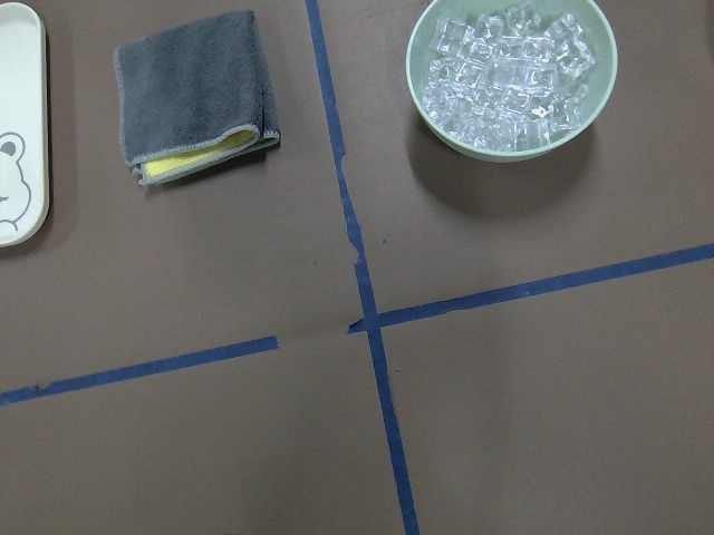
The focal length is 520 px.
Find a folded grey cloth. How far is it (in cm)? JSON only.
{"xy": [195, 89], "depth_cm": 41.1}
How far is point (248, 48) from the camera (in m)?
0.412
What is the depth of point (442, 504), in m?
0.349
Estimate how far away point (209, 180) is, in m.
0.413
